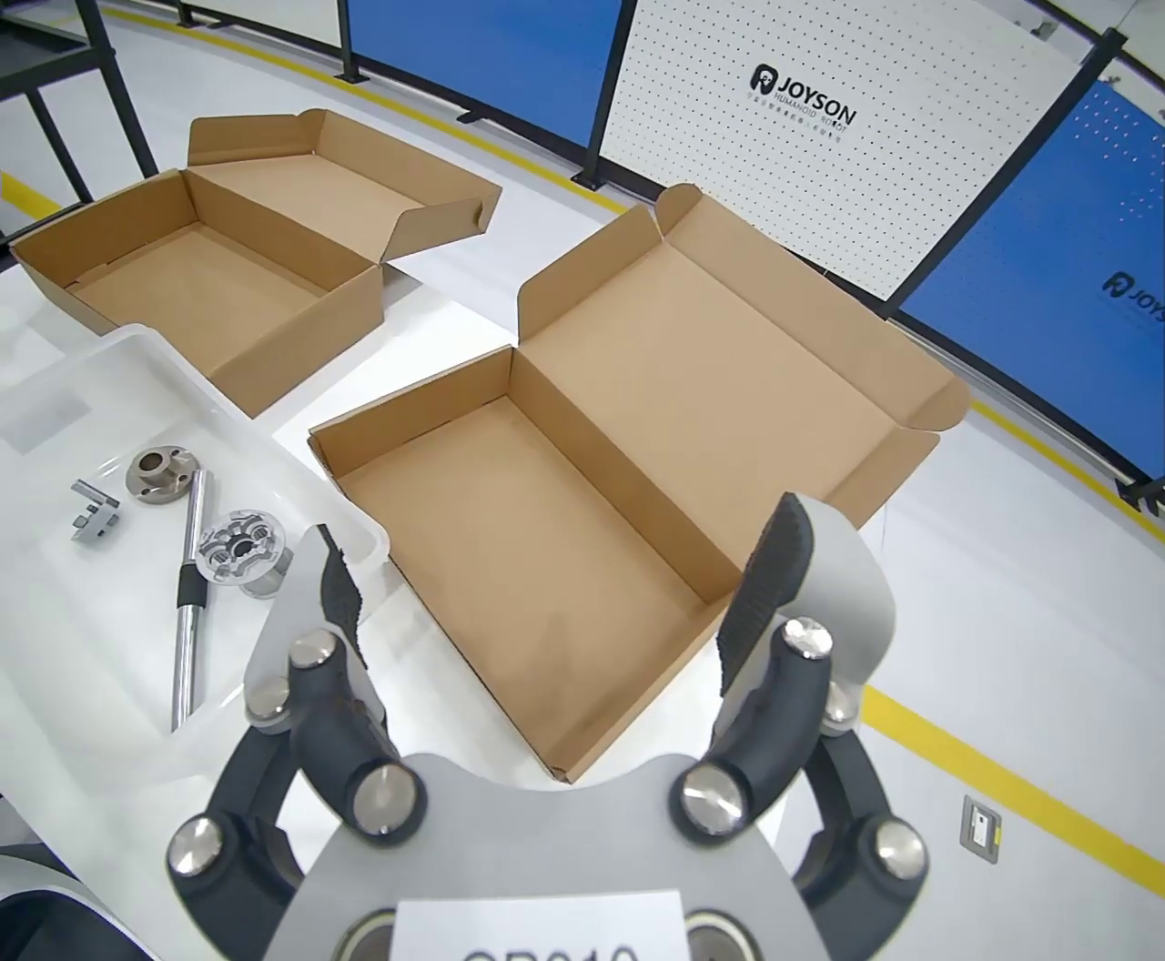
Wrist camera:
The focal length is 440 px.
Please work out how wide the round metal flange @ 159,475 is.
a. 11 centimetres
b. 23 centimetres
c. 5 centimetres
c. 5 centimetres
